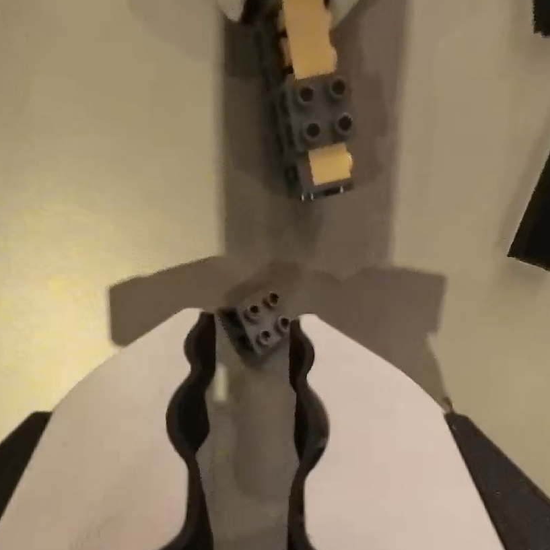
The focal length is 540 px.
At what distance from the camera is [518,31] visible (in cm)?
16.7

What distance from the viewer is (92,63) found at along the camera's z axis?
148 mm

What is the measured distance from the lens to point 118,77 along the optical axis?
0.149 meters

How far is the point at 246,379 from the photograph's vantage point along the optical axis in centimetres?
16.4

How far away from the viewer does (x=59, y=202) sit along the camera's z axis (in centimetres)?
14.9

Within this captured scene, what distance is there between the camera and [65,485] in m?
0.074

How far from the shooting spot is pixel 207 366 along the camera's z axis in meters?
0.129
